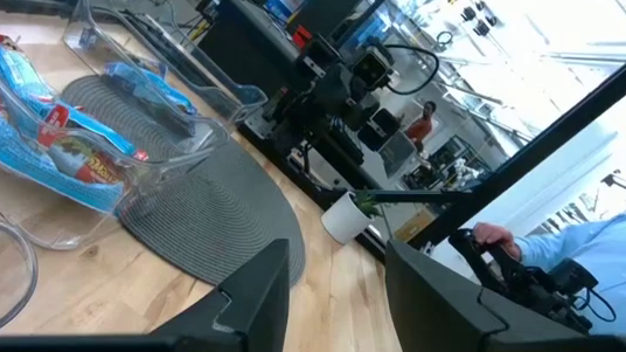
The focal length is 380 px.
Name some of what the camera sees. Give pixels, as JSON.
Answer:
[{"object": "light blue shirt", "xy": [617, 281]}]

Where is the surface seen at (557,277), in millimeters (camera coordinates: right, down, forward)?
(449, 187, 692)

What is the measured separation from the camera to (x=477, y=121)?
3270mm

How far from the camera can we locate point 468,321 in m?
0.063

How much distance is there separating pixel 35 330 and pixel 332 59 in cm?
48.1

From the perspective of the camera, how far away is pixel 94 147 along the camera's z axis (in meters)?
0.282

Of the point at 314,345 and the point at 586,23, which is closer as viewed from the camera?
the point at 314,345

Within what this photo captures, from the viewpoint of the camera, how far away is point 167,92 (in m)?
0.452

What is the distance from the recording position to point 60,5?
0.465m

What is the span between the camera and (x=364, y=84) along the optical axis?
0.527 m

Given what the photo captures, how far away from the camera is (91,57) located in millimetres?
424

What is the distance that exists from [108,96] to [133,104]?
0.090 feet

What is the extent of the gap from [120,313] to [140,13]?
0.468 meters

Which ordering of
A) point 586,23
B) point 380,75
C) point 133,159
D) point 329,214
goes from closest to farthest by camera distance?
point 133,159 → point 380,75 → point 329,214 → point 586,23

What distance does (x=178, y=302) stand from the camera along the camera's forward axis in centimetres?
26.6

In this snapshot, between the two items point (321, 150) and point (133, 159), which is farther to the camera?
point (321, 150)

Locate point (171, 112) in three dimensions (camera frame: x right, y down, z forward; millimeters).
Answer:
(-162, -72, 429)

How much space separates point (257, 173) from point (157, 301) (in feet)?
1.117
